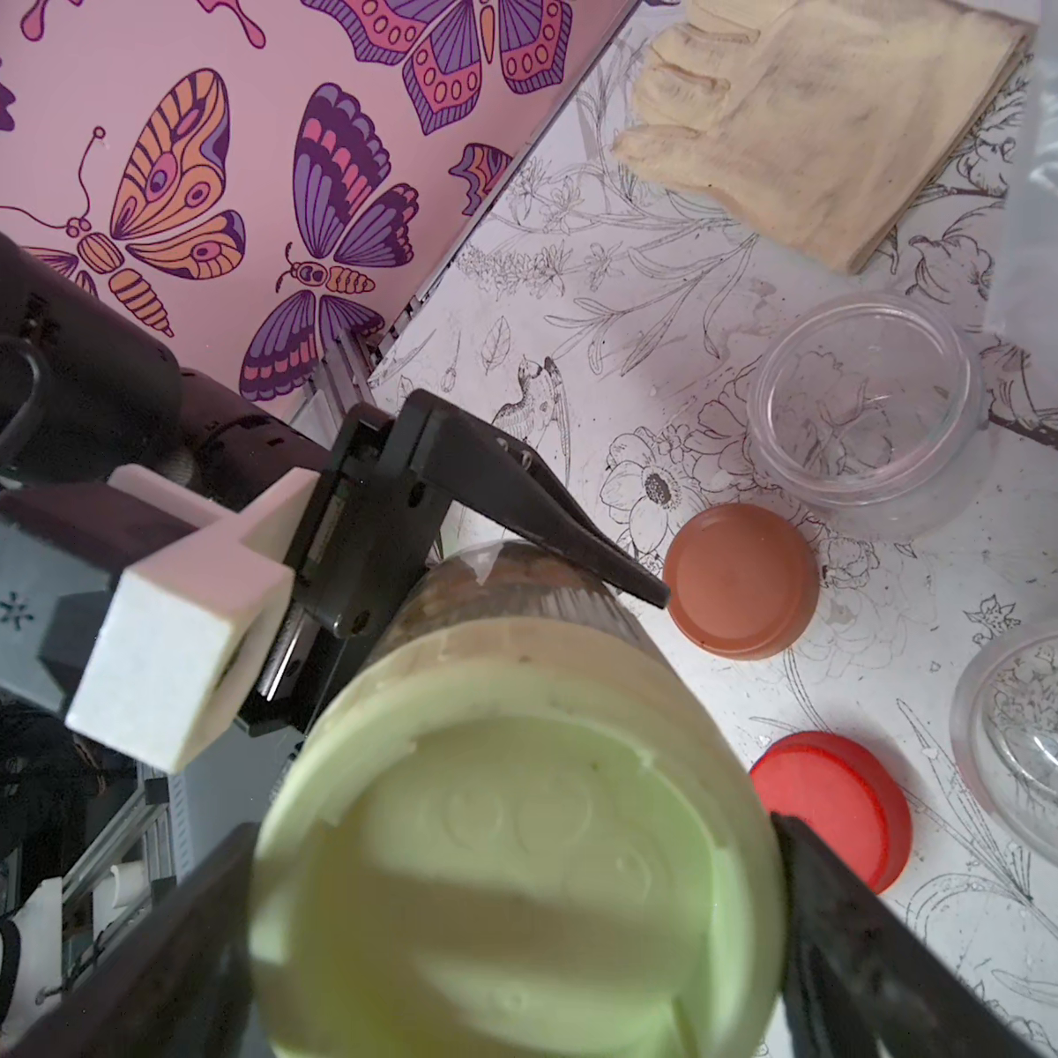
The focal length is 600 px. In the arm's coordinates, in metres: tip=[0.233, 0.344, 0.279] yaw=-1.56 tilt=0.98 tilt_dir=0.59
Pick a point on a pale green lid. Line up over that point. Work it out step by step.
Pale green lid: pixel (507, 871)
Where the gripper would land: (519, 858)
Offset right in the image: about 0.007 m (measured parallel to the ground, though from here the point appears left of the landing spot)
Offset up in the image: about 0.001 m
Image right, in the arm's axes = (cos(yaw), sin(yaw)) = (cos(-1.56), sin(-1.56)) = (0.011, -1.000)
Image up, in the arm's axes = (-sin(yaw), cos(yaw)) = (1.000, 0.011)
Move = offset right * image right + offset up * image up = 0.007 * (0.011, -1.000) + 0.001 * (1.000, 0.011) = (0.001, -0.007) m
Goal = tip + move = (0.233, 0.344) + (0.001, -0.007) = (0.234, 0.337) m
Distance to move = sqrt(0.001^2 + (-0.007)^2) = 0.007 m
Lined up to begin with (within 0.02 m)? 0.007 < 0.02, so yes
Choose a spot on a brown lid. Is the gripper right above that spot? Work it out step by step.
Brown lid: pixel (741, 580)
Where the gripper would land: (519, 858)
Offset right in the image: about -0.041 m (measured parallel to the ground, though from here the point appears right of the landing spot)
Offset up in the image: about 0.090 m
Image right, in the arm's axes = (cos(yaw), sin(yaw)) = (cos(-1.56), sin(-1.56)) = (0.011, -1.000)
Image up, in the arm's axes = (-sin(yaw), cos(yaw)) = (1.000, 0.011)
Move = offset right * image right + offset up * image up = -0.041 * (0.011, -1.000) + 0.090 * (1.000, 0.011) = (0.090, 0.042) m
Goal = tip + move = (0.233, 0.344) + (0.090, 0.042) = (0.323, 0.386) m
Distance to move = sqrt(0.090^2 + 0.042^2) = 0.099 m
Lined up (within 0.02 m)? 0.099 >= 0.02, so no
